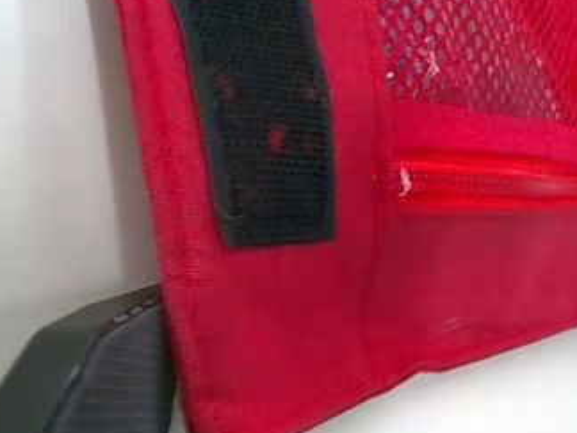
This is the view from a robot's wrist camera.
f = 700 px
1. Work out which of the zipper located at 568,180 and the black velcro strip located at 246,36 is closer to the camera.
The black velcro strip.
2. How far back from the lens is the surface at 287,109? Round it. Don't use digits.
Ten centimetres.
3. What's the depth to the surface at 214,268? Round it. Don't use digits.
Nine centimetres.
4. Tell me if the surface at 88,255 is beyond 20 centimetres from the camera. Write 1 for yes and 0 for no.
0
5. How far is the surface at 132,287 from me, looking through this camera? Round it. Don't use digits.
Nine centimetres.
6. What depth does the camera see the surface at 365,273 at? Round it. Don't use digits.
Eleven centimetres.
